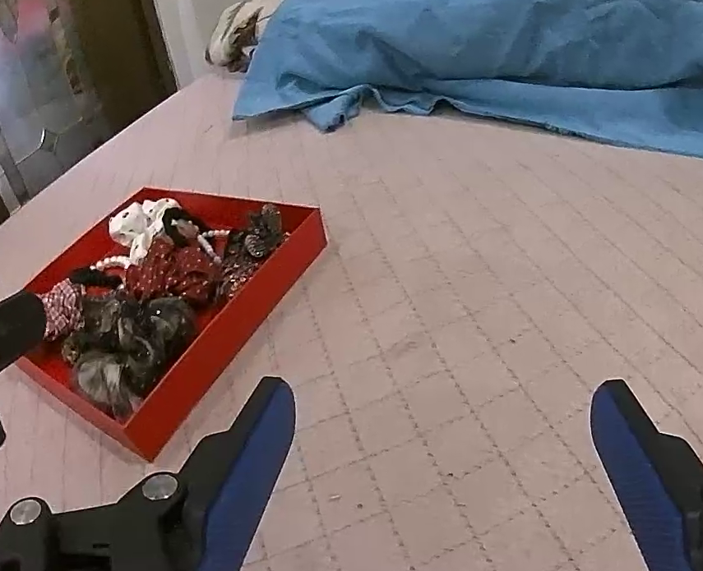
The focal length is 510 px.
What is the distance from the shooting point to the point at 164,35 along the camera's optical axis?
1183 millimetres

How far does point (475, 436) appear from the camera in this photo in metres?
0.26

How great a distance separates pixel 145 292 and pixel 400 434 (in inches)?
8.54

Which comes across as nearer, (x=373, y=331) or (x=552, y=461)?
(x=552, y=461)

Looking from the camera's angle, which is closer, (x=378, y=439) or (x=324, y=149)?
(x=378, y=439)

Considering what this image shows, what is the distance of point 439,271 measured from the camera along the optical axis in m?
0.37

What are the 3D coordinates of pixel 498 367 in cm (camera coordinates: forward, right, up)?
(29.6, 8.8, -5.1)

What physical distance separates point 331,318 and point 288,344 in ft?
0.12

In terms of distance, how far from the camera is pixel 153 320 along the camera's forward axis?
322mm

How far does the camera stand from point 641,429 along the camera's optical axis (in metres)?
0.08

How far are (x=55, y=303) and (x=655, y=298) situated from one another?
1.541ft

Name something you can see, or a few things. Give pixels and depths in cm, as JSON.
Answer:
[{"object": "tray", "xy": [254, 288], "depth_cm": 35.4}]

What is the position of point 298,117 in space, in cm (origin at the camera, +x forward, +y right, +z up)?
(67.0, -7.9, 22.9)

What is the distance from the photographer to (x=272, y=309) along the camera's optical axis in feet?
1.24

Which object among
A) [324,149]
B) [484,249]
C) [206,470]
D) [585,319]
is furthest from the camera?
[324,149]

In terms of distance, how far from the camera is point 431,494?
0.24 m

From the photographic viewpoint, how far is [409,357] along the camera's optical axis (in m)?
0.32

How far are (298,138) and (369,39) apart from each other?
0.17 meters
